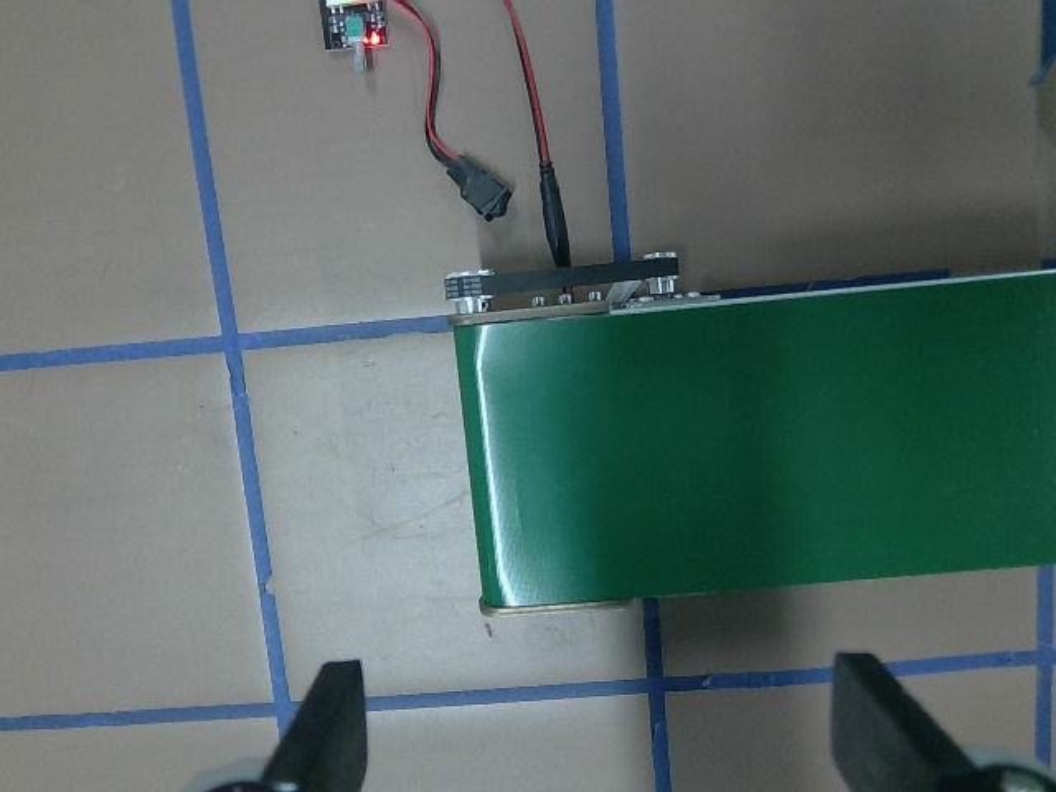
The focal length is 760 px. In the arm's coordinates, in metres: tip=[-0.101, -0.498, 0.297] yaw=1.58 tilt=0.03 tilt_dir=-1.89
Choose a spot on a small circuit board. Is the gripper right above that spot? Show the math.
Small circuit board: at (353, 25)
Going straight down, the gripper lands at: (574, 464)
Error right in the image ~ -0.117 m
Error up in the image ~ 0.238 m
Image right, in the arm's axes = (cos(yaw), sin(yaw)) = (cos(1.58), sin(1.58)) = (-0.009, 1.000)
Image up, in the arm's axes = (-sin(yaw), cos(yaw)) = (-1.000, -0.009)
Move = error right * image right + error up * image up = -0.117 * (-0.009, 1.000) + 0.238 * (-1.000, -0.009) = (-0.237, -0.119) m
Target = tip + move = (-0.101, -0.498) + (-0.237, -0.119) = (-0.338, -0.617) m
Distance to move = sqrt((-0.237)**2 + (-0.119)**2) = 0.265 m
Lined up (within 0.02 m)? 0.265 >= 0.02, so no
